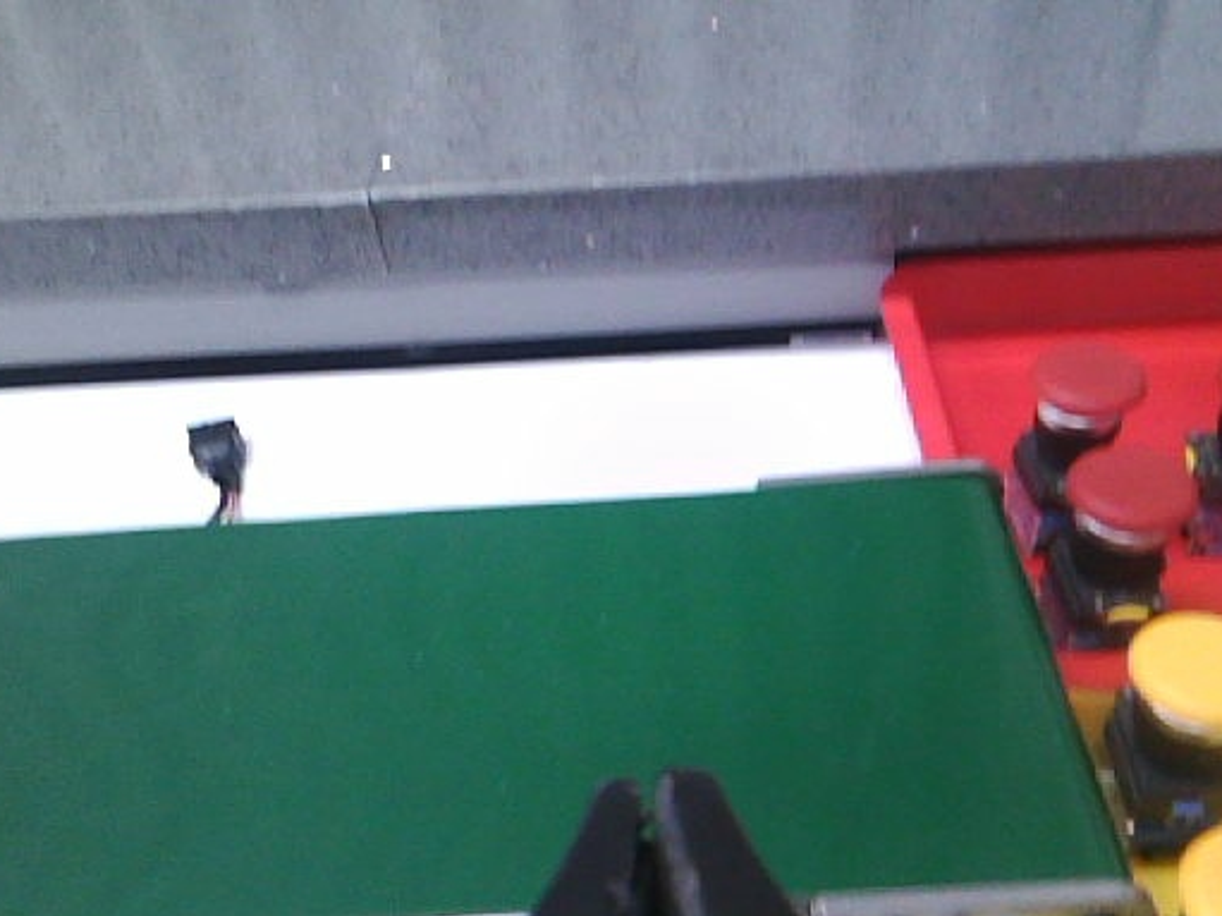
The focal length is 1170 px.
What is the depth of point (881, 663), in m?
0.332
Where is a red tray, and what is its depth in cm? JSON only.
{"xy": [972, 321], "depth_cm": 54.0}
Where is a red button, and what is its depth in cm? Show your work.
Pixel: (1094, 381)
Edge pixels: (1034, 380), (1144, 380)
Apparent size = 1144 - 1034 = 110 px
Physical size ~ 3.6 cm
Depth = focal length * physical size / apparent size = 1170 * 3.6 / 110 = 38.3 cm
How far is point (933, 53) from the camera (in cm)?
55.7
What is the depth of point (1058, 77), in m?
0.530
